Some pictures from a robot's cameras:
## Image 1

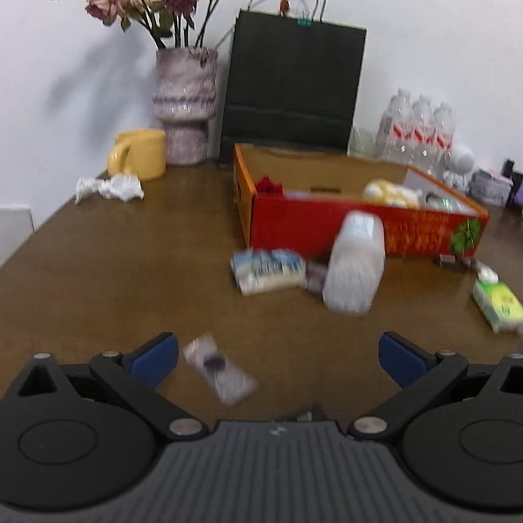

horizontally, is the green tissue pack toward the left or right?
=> right
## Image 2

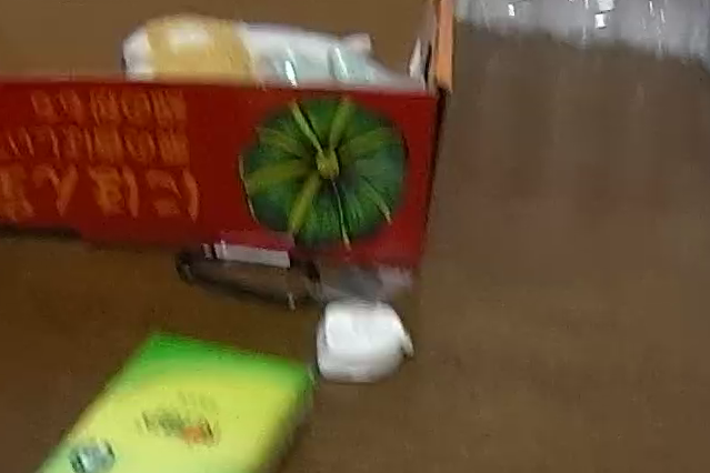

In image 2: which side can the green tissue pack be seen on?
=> left
